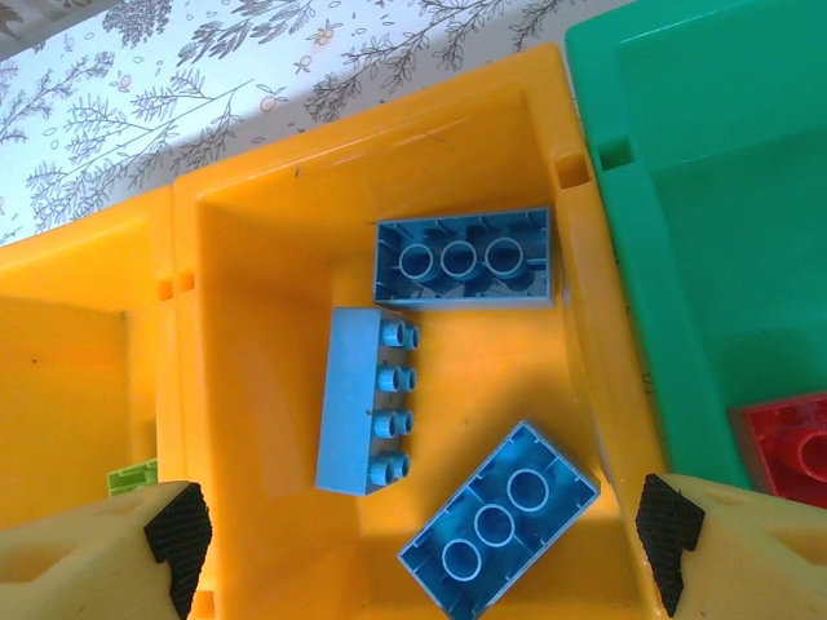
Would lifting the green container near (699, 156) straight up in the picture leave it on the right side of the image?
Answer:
yes
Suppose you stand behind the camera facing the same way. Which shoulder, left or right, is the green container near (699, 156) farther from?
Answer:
left
